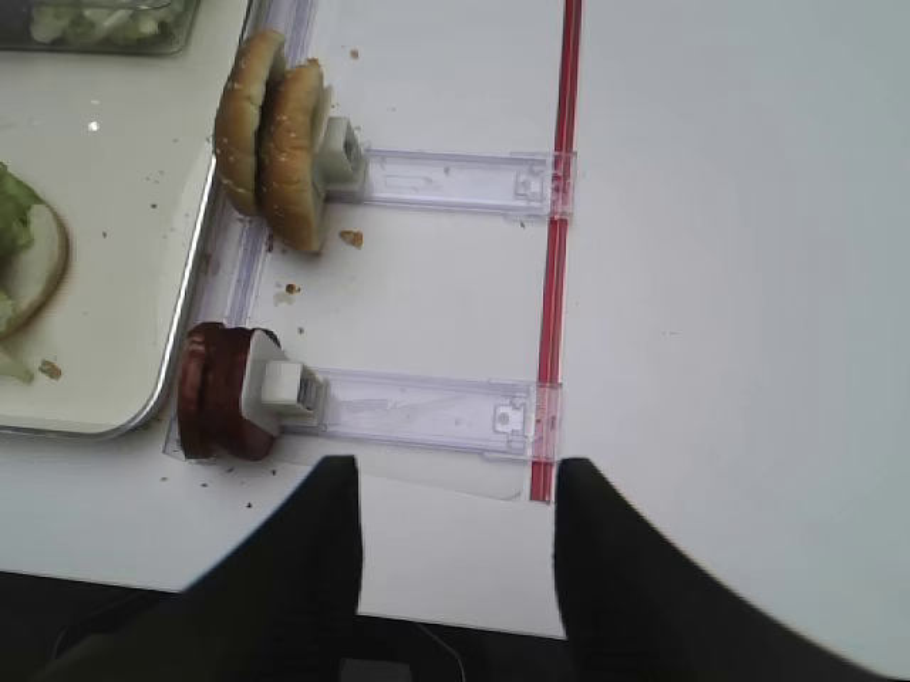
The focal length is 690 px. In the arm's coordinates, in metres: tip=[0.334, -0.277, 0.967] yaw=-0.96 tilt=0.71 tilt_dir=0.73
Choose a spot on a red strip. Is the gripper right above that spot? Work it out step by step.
Red strip: at (555, 284)
Going straight down, the gripper lands at: (497, 538)
Offset right in the picture ≈ 0.031 m
Offset up in the picture ≈ 0.126 m
Picture right, in the arm's axes = (cos(yaw), sin(yaw)) = (cos(-0.96), sin(-0.96)) = (0.574, -0.819)
Picture up, in the arm's axes = (-sin(yaw), cos(yaw)) = (0.819, 0.574)
Move = offset right × picture right + offset up × picture up = 0.031 × (0.574, -0.819) + 0.126 × (0.819, 0.574) = (0.121, 0.047) m
Target = tip + move = (0.334, -0.277) + (0.121, 0.047) = (0.455, -0.230) m
Length of the move = √(0.121² + 0.047²) = 0.130 m
Lined up (within 0.02 m)? 0.130 ≥ 0.02, so no
